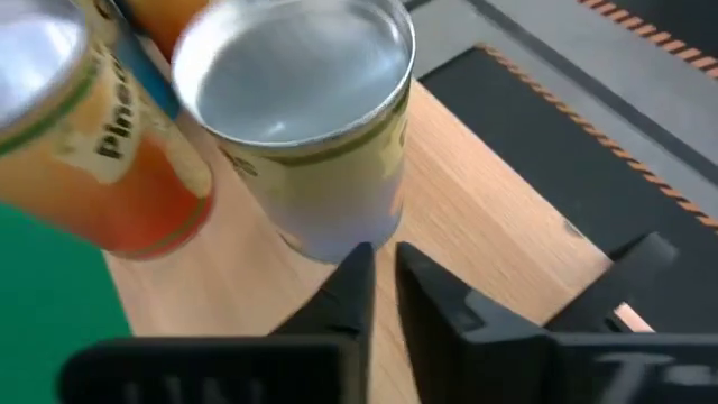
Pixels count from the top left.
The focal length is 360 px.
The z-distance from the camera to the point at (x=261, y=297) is 17.4cm.
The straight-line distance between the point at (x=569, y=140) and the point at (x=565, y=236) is 131.1cm.
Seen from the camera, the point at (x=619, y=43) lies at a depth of 148.1cm.
